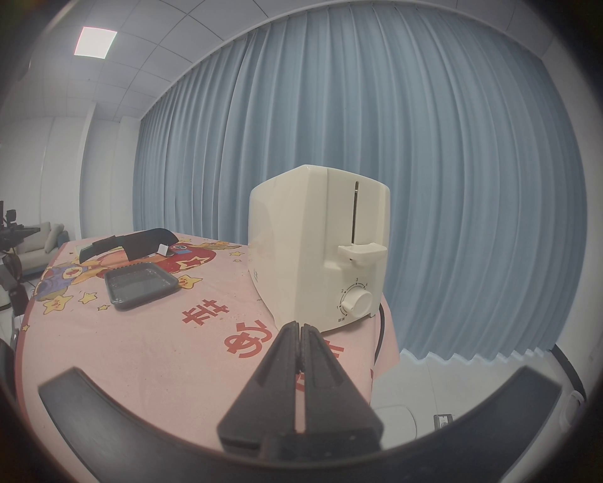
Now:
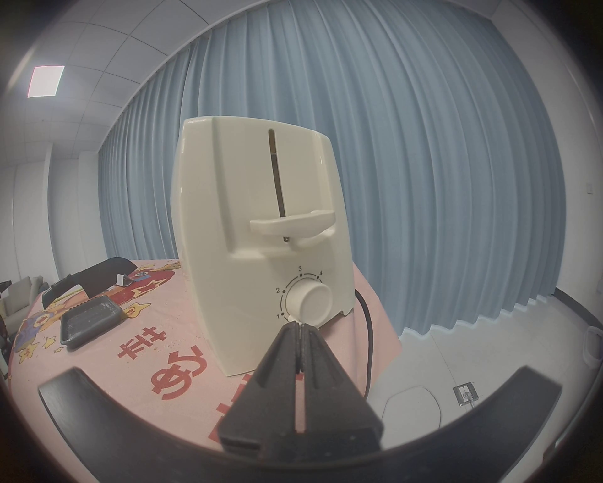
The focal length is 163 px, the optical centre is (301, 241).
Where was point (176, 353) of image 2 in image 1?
[242, 324]
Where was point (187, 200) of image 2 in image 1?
[307, 227]
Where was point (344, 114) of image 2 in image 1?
[390, 133]
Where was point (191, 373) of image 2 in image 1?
[260, 339]
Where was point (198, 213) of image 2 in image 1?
[311, 236]
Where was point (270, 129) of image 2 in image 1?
[357, 181]
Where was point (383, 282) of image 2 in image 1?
[394, 300]
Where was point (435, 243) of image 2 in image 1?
[450, 274]
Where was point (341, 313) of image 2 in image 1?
[369, 315]
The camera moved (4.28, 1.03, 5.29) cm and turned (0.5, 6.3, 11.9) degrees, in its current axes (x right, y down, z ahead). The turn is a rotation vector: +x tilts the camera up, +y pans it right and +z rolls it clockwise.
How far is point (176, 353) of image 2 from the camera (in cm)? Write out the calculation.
Match in image 1: (242, 324)
Lens distortion: too large to triangulate
Depth ≈ 9.6 cm
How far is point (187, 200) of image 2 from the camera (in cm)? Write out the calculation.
Match in image 1: (307, 227)
Lens distortion: too large to triangulate
Depth ≈ 6.6 cm
